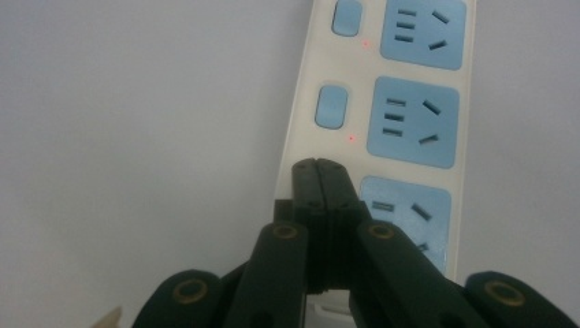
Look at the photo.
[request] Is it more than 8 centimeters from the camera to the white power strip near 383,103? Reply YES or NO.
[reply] YES
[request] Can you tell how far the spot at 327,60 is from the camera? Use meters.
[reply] 0.127 meters
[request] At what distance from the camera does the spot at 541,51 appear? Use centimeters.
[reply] 16.2 centimeters
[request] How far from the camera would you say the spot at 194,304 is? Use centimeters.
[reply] 5.4 centimeters
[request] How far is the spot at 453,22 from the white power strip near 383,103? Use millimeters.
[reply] 51 millimeters
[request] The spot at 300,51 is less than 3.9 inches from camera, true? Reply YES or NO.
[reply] NO
